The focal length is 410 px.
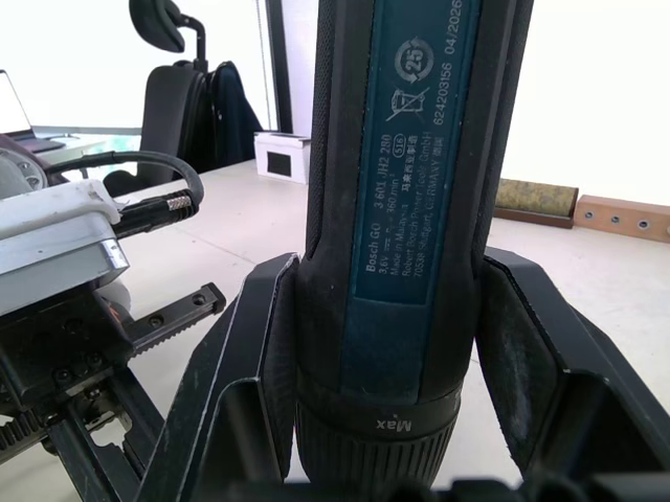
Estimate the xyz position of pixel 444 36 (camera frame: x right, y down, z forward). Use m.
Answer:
(0.017, -0.032, 0.062)

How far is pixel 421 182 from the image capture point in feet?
0.220

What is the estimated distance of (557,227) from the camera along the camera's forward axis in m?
0.505

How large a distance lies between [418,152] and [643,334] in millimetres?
347

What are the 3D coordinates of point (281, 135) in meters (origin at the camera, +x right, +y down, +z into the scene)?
(-0.095, -0.198, 0.723)

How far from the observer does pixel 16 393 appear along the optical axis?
12.1 centimetres

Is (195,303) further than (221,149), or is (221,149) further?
(221,149)

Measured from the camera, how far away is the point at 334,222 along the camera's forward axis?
73 mm

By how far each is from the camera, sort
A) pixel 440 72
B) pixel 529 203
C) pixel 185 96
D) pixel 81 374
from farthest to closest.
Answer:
pixel 185 96 > pixel 529 203 > pixel 81 374 > pixel 440 72

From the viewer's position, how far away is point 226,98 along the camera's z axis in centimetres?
86.2

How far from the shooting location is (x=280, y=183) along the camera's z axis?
71.7 centimetres

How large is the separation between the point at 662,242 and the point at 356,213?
54.1 cm

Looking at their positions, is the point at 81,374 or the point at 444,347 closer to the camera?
the point at 444,347

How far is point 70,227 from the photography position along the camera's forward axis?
0.281 ft

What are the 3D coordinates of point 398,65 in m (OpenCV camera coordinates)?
(0.010, -0.028, 0.063)

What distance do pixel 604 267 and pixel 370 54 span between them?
44.1 cm

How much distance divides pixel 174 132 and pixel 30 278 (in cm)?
84.4

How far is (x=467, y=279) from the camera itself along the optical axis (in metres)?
0.074

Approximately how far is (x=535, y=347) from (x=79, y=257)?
8.9cm

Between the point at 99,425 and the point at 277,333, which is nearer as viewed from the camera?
the point at 277,333

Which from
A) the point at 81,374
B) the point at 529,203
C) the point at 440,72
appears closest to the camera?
the point at 440,72

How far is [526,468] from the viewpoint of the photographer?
0.066 m

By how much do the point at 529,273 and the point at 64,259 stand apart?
9.2cm
